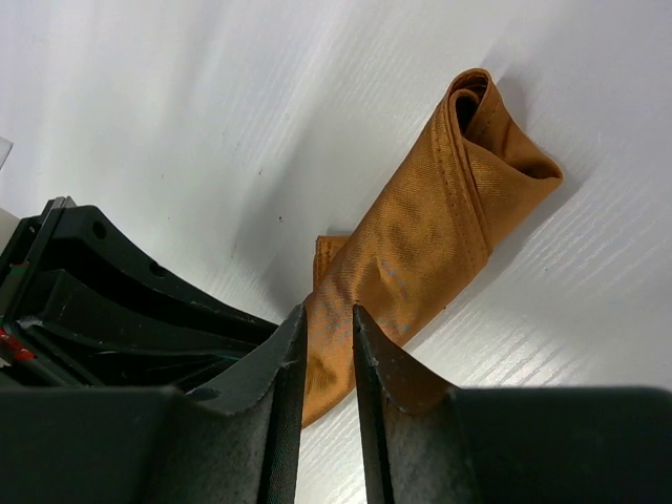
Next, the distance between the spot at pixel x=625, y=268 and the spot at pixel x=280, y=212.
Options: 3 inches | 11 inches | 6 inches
6 inches

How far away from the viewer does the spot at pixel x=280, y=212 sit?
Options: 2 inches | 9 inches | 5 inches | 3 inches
9 inches

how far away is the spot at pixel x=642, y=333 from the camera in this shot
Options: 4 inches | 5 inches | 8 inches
5 inches

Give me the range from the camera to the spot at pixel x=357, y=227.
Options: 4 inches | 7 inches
7 inches

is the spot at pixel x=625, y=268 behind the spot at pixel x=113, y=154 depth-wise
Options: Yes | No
No

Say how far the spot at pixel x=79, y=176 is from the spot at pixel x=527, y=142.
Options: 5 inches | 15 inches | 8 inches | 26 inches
15 inches

